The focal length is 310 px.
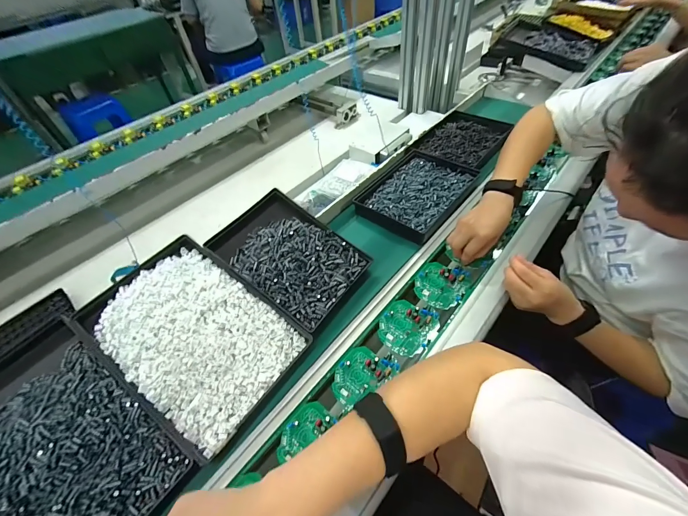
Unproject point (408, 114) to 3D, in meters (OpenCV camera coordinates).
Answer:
(0.241, -0.536, 1.144)

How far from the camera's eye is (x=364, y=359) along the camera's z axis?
0.45 metres

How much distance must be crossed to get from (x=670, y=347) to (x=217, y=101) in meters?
1.32

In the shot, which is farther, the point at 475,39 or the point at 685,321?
the point at 475,39

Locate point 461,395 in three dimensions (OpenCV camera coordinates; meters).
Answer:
(0.107, 0.125, 0.276)

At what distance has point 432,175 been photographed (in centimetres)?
66.9

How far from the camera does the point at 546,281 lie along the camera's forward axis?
440mm

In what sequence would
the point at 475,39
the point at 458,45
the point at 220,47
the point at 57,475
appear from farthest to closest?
the point at 220,47 > the point at 475,39 > the point at 458,45 > the point at 57,475

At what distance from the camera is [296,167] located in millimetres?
958

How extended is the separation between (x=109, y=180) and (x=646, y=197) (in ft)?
3.31

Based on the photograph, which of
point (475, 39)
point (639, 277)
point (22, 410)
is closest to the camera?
point (22, 410)

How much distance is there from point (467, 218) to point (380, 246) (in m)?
0.16

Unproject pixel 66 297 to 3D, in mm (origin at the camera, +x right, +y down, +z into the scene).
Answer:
(-631, 89, 695)

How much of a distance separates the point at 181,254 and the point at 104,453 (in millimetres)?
276

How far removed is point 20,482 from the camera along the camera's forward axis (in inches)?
12.98

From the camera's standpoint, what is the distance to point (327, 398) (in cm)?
46.0

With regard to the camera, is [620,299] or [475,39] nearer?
[620,299]

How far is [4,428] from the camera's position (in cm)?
35.8

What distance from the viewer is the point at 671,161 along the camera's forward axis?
0.24 meters

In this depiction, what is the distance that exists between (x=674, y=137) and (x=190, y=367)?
54.0 centimetres

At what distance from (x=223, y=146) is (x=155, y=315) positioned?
84.5cm

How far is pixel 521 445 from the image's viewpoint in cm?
22.2

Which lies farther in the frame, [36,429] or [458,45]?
[458,45]
